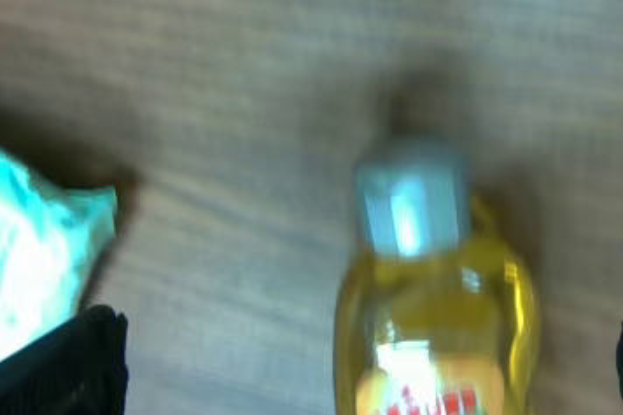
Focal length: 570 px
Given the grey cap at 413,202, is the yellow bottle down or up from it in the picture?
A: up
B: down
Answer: B: down
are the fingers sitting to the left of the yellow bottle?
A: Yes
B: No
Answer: A: Yes
